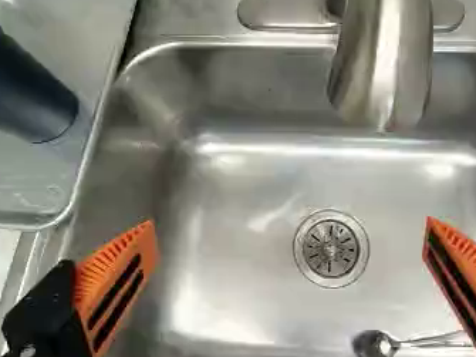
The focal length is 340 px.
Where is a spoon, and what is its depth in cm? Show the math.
Position in the image: (377, 349)
Edge pixels: (353, 348), (458, 348)
Apparent size = 458 - 353 = 105 px
Actual size ≈ 14.3 cm
Distance = focal length × actual size / apparent size = 340 × 14.3 / 105 = 46.3 cm
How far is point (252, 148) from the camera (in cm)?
56.1
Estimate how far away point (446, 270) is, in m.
0.155
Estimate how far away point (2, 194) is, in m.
0.336
